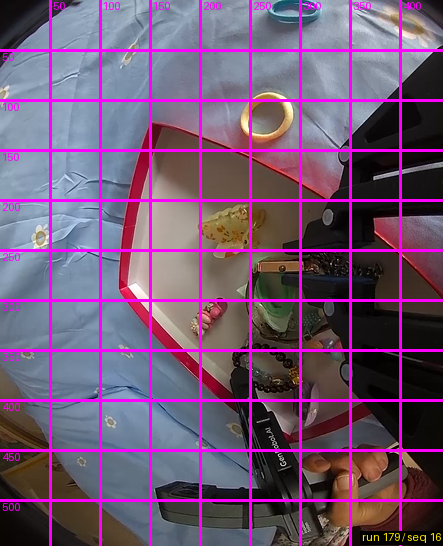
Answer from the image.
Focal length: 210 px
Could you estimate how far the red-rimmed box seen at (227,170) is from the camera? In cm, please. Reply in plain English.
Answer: Looking through the camera, the red-rimmed box seen at (227,170) is about 14.6 centimeters away.
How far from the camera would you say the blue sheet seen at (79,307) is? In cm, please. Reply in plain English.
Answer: The depth of the blue sheet seen at (79,307) is 34.7 centimeters.
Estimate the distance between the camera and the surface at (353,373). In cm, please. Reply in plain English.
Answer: Seen from the camera, the surface at (353,373) lies at a depth of 6.0 centimeters.
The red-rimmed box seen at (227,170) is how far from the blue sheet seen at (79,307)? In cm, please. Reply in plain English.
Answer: The red-rimmed box seen at (227,170) lies at a distance from the blue sheet seen at (79,307) of about 40.7 centimeters.
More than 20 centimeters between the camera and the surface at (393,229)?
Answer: nope
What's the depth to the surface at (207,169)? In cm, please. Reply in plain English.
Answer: The z-distance from the camera to the surface at (207,169) is 15.6 centimeters.
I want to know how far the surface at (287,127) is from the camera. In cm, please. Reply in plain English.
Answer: The surface at (287,127) sits 10.9 centimeters from the camera.
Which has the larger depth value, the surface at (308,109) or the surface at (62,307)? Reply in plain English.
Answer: Ranking the surface at (308,109) and the surface at (62,307) by depth, the farther comes out as the surface at (62,307).
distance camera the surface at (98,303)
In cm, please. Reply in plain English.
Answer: The distance from the camera to the surface at (98,303) comes out to 36.1 centimeters.
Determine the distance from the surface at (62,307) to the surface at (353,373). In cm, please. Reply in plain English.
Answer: The straight-line distance between the surface at (62,307) and the surface at (353,373) is 48.5 centimeters.
